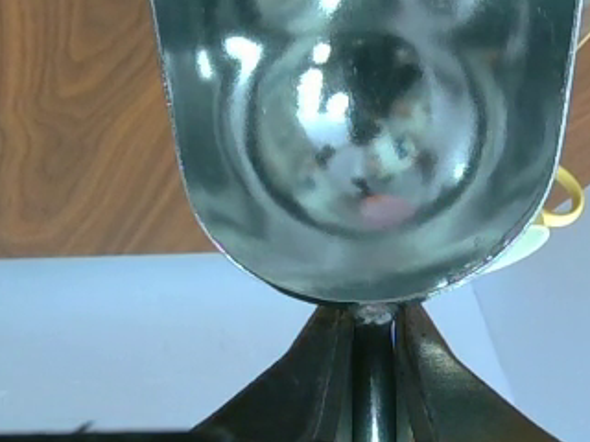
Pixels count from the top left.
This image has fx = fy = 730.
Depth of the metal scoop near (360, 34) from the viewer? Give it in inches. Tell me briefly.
From where the picture was taken, the metal scoop near (360, 34) is about 4.3 in away.

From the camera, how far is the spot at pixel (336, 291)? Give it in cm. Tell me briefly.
The spot at pixel (336, 291) is at a depth of 11.8 cm.

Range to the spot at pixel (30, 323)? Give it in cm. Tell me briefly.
Seen from the camera, the spot at pixel (30, 323) lies at a depth of 58.4 cm.

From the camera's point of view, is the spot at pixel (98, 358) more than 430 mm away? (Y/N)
Y

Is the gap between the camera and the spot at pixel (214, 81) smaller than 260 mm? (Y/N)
Y

